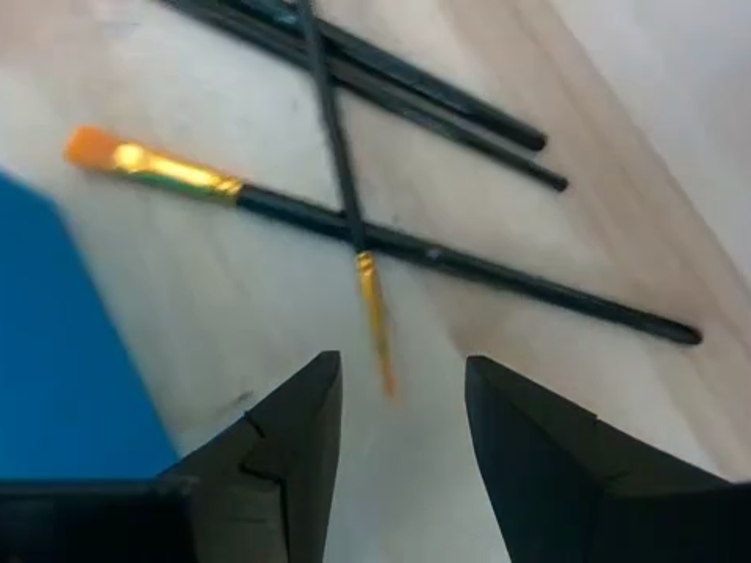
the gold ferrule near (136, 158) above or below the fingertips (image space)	above
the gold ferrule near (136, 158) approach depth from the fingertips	51mm
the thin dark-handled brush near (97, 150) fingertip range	110mm
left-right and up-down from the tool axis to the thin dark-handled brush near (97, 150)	86mm to the left and 42mm up
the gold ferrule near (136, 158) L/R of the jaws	left
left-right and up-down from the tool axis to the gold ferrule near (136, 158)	74mm to the left and 40mm up
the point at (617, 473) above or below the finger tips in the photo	below
